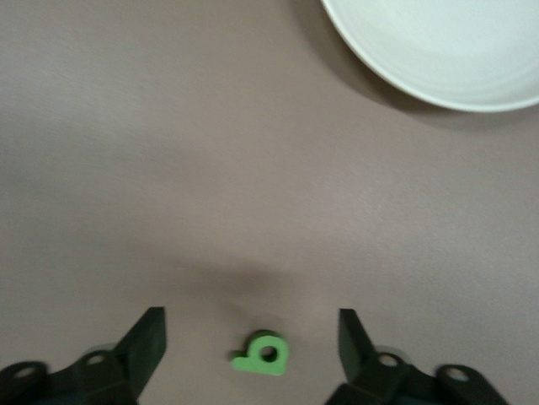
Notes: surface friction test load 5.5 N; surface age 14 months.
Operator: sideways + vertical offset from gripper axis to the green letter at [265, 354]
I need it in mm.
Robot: 6 mm right, then 33 mm down
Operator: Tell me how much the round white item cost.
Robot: The photo can't show what the round white item cost.
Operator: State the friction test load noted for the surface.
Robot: The friction test load noted for the surface is 5.5 N.
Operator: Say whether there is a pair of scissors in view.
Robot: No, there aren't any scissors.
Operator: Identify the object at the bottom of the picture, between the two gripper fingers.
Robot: It is a small green piece shaped like a letter, with a round hole in it.
